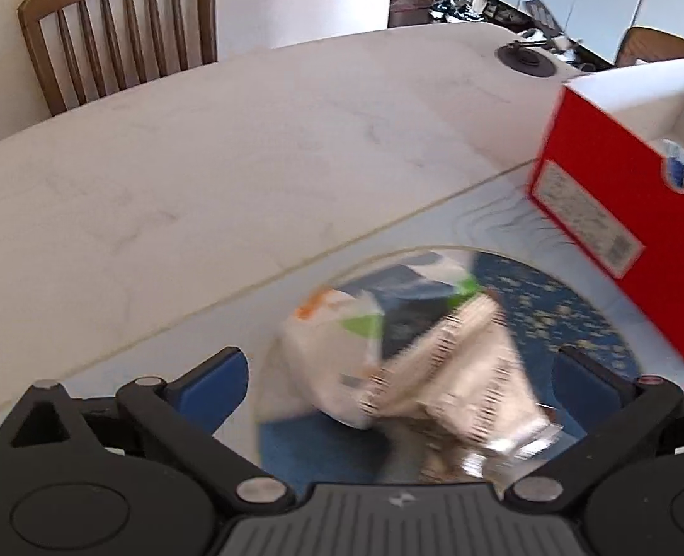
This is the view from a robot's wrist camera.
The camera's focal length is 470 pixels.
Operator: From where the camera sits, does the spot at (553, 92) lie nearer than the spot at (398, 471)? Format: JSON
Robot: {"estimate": false}
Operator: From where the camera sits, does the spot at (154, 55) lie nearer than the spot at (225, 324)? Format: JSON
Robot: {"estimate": false}
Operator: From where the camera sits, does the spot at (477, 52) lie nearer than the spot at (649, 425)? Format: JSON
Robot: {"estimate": false}
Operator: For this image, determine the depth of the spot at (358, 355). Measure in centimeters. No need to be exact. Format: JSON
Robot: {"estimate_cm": 22}
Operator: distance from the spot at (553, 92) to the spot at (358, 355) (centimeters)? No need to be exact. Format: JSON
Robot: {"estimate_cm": 43}
